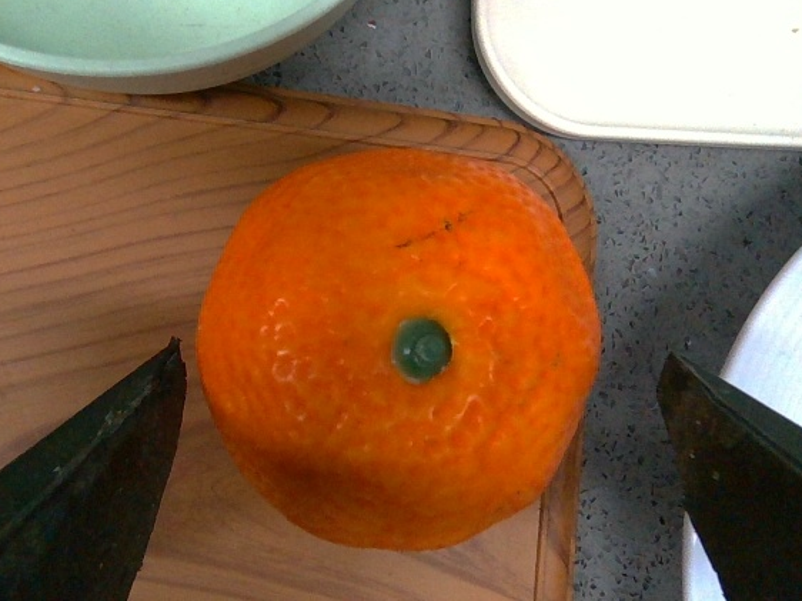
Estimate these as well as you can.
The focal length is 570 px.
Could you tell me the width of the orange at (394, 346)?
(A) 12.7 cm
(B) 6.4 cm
(B)
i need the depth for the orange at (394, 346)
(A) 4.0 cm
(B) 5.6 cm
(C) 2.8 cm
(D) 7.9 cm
(D)
